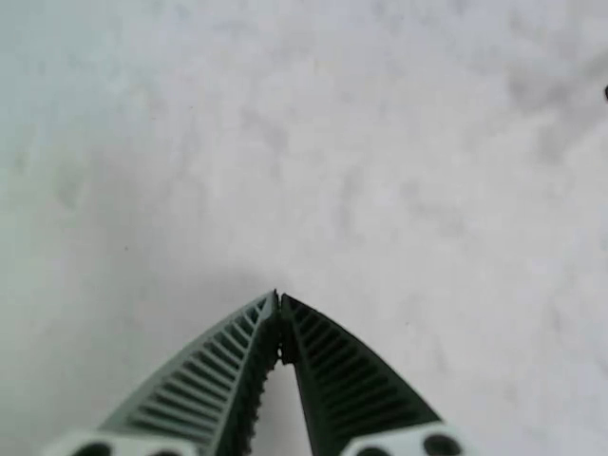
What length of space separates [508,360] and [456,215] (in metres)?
0.04

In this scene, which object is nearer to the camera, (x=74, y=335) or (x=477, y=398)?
(x=477, y=398)

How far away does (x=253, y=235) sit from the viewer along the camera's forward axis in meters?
0.14

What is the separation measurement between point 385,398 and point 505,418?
54 mm

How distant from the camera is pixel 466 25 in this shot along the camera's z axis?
0.425 feet

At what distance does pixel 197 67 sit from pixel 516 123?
0.331 feet

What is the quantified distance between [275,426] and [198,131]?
9.5cm

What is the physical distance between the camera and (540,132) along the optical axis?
12.4 centimetres

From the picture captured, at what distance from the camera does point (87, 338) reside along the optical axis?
14.2 centimetres

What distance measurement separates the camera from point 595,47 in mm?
123

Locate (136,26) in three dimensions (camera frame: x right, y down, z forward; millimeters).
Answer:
(-55, -68, 150)

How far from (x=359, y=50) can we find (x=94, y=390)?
137mm

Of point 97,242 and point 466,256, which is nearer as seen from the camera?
point 466,256

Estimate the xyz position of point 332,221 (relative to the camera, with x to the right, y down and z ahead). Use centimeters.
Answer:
(1.2, 0.0, 13.1)

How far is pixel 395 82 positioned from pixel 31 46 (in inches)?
5.16

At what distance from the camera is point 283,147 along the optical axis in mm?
136

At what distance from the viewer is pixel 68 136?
15.1 cm

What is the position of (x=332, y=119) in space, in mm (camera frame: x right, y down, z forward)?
(12, -32, 134)

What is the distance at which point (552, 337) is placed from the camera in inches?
4.67

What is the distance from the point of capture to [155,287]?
0.457 feet
